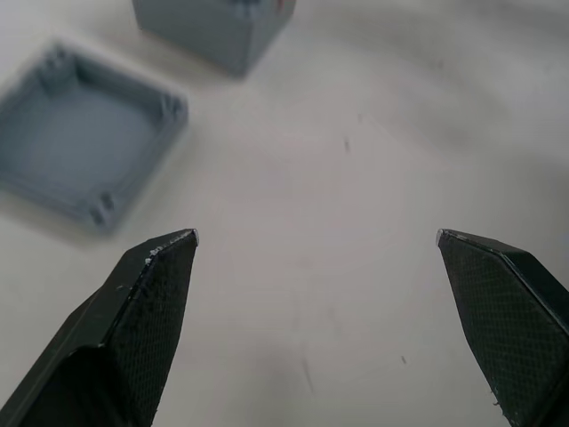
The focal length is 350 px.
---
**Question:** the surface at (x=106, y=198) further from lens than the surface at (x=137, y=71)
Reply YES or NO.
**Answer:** NO

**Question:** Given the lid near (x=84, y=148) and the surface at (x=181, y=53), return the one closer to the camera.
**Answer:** lid near (x=84, y=148)

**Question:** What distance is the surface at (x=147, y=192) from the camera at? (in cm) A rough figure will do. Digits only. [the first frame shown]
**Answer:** 17

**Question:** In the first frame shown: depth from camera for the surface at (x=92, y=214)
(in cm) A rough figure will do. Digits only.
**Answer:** 16

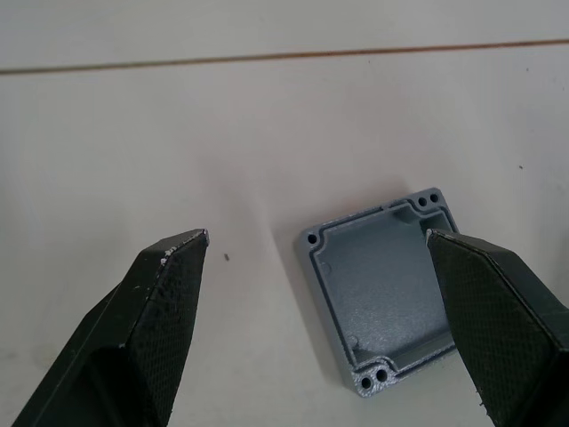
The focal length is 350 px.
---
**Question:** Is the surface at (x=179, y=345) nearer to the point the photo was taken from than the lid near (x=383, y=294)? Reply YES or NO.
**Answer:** YES

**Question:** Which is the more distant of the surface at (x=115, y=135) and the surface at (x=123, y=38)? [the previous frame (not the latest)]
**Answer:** surface at (x=123, y=38)

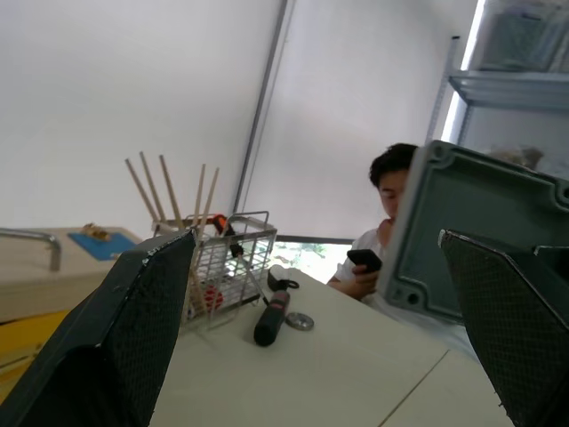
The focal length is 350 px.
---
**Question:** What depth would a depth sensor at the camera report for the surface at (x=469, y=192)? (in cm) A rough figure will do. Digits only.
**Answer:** 13

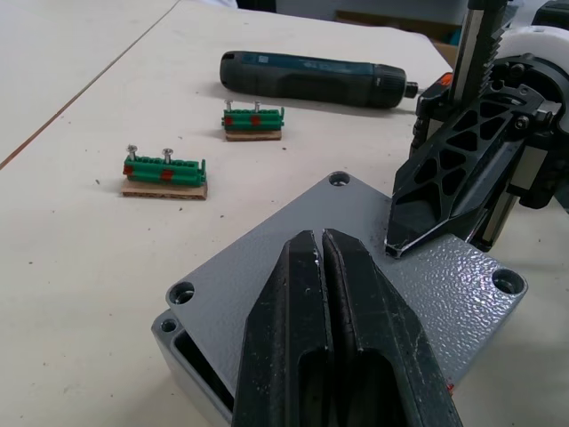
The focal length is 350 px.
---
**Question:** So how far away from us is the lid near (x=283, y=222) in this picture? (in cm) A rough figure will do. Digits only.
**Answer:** 12

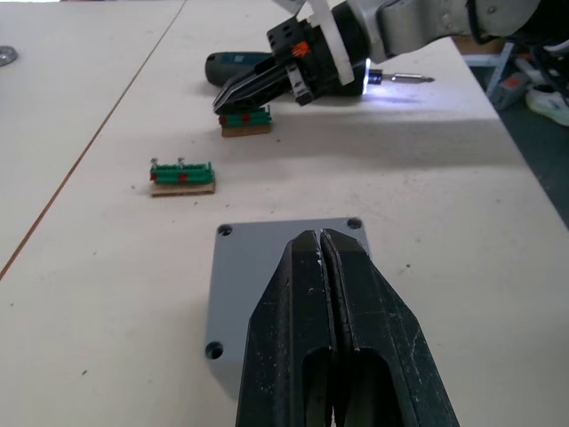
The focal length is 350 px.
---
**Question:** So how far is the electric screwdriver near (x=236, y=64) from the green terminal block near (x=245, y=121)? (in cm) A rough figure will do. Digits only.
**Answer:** 7

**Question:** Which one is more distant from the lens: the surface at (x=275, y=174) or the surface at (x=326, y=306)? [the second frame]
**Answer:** surface at (x=275, y=174)

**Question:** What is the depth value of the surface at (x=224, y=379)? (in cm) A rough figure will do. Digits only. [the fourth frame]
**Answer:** 8

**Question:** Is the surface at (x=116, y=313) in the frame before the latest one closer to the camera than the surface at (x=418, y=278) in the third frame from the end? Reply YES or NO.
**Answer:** NO

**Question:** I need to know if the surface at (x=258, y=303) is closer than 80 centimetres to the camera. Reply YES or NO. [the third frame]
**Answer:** YES

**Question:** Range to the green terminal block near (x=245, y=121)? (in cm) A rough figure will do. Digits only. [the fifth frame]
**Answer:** 32

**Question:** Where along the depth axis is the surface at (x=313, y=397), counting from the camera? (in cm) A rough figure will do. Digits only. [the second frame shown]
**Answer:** 15

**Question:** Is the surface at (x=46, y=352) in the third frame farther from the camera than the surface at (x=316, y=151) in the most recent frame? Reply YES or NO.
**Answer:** NO

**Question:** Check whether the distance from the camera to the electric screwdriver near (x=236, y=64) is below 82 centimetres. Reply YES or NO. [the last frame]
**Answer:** YES

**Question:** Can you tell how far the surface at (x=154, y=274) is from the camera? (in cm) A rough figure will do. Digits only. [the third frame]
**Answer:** 7

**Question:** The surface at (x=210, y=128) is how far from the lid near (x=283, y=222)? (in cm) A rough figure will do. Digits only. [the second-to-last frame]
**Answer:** 18

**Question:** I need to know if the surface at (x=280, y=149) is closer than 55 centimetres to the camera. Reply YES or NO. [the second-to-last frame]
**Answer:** YES

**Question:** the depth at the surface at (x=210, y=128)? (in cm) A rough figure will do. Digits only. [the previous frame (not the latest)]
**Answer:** 28

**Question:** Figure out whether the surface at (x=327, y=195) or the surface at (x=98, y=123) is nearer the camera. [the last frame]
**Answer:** surface at (x=327, y=195)

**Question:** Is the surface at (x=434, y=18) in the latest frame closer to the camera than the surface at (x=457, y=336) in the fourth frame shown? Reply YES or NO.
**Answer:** NO

